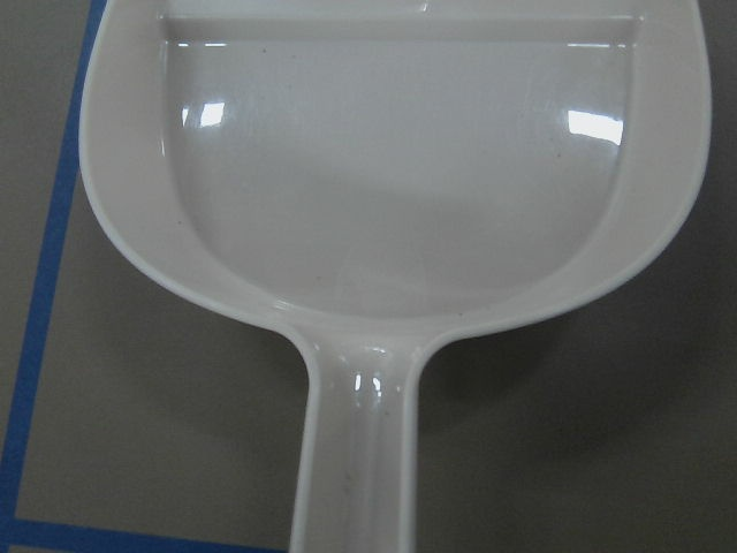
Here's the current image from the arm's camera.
[request] Work out how far pixel (660, 340) is from the camera's viewpoint. Answer in centimetres. Return JSON.
[reply] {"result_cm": 20.8}
[request] Measure pixel (563, 150) to pixel (138, 89), straight line. Answer in centimetres. Return JSON.
[reply] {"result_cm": 18.2}
[request] i need the depth for pixel (404, 279)
Answer in centimetres. Return JSON.
[reply] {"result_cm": 21.7}
[request] If you measured straight from pixel (7, 379) to pixel (660, 340) with a ruler, what would you get in centimetres? Return JSON.
[reply] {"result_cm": 26.6}
[request] What's the distance to pixel (563, 150) from the camera position in centimetres? Return JSON.
[reply] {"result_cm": 22.4}
